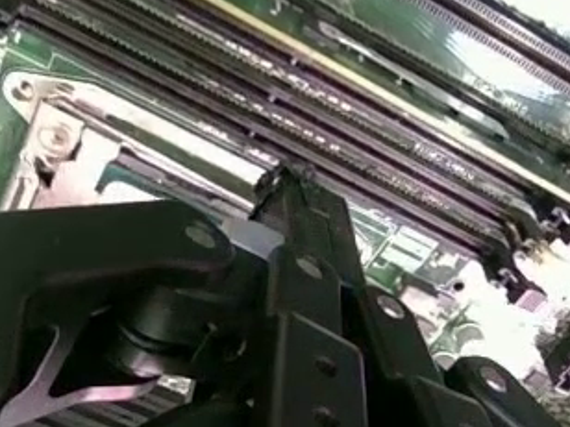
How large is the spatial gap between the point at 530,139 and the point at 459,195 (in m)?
0.022

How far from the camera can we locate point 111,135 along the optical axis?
17.9 centimetres

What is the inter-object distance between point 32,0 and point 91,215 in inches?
3.28

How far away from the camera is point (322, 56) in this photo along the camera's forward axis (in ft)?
0.537

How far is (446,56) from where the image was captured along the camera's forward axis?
17.4 cm

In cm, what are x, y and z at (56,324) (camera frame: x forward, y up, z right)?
(9.4, -1.4, -3.0)

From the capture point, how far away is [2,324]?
7.7 cm

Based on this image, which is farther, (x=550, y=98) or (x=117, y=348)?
(x=550, y=98)

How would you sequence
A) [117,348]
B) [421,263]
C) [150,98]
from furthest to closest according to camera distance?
[421,263], [150,98], [117,348]

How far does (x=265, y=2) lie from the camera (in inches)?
6.45

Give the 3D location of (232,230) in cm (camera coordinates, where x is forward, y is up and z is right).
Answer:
(12.9, -0.3, -0.9)

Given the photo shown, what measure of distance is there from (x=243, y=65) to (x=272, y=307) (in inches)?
3.31

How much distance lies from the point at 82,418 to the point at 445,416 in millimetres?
165

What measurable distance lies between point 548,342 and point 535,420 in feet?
0.359

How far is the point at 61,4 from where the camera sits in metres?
0.166

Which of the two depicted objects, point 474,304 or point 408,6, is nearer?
point 408,6

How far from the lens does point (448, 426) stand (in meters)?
0.092

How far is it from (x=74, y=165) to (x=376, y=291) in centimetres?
8.8

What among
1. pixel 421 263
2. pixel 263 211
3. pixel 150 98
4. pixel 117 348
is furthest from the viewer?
pixel 421 263

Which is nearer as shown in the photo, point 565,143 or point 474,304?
point 565,143

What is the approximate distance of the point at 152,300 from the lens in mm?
105

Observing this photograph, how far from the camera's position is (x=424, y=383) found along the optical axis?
0.332ft

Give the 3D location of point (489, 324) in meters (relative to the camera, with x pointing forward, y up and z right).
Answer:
(0.213, -0.032, 0.059)
